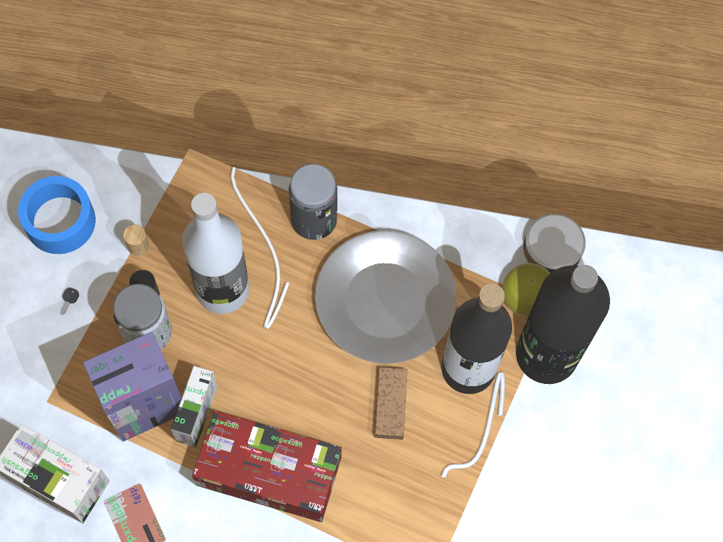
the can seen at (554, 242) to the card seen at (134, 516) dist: 2.3 ft.
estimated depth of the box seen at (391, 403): 6.1 ft.
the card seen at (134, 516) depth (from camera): 6.0 ft.
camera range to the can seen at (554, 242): 6.4 ft.
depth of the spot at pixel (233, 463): 5.9 ft.
